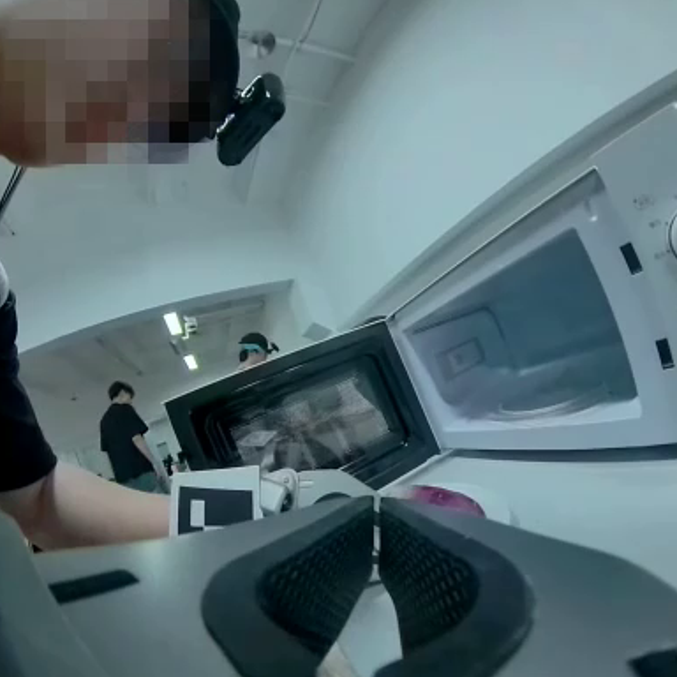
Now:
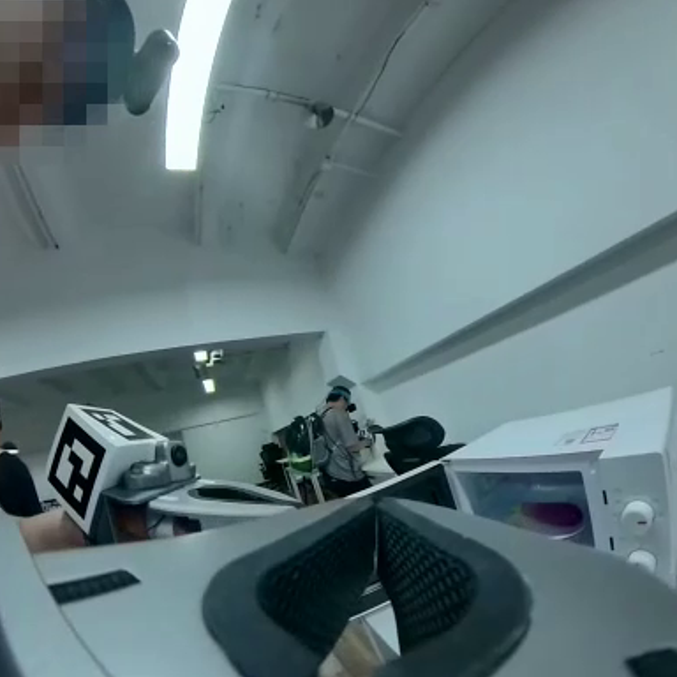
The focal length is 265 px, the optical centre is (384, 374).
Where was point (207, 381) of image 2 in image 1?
[188, 357]
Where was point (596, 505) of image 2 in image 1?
[617, 282]
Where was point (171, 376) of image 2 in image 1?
[150, 357]
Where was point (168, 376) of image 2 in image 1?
[147, 357]
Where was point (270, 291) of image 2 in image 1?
[232, 243]
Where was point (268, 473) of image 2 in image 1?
hidden
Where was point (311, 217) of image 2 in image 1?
[267, 160]
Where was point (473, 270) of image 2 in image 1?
[438, 178]
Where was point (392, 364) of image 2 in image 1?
[365, 300]
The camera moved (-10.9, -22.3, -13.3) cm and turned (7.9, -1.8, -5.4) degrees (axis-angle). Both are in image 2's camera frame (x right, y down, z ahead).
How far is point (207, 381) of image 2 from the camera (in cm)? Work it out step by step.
In image 1: (188, 357)
Lens distortion: too large to triangulate
Estimated depth: about 439.4 cm
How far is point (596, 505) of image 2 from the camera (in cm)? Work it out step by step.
In image 1: (617, 282)
Lens distortion: too large to triangulate
Estimated depth: about 30.4 cm
